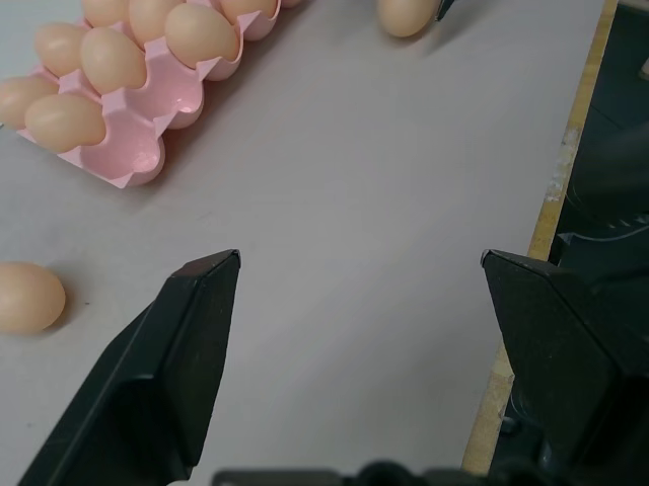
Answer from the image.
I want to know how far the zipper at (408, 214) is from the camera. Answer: No zipper in view
Find the egg carton and give the pixel. Answer: (152, 137)
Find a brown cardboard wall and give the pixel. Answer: No brown cardboard wall in this image
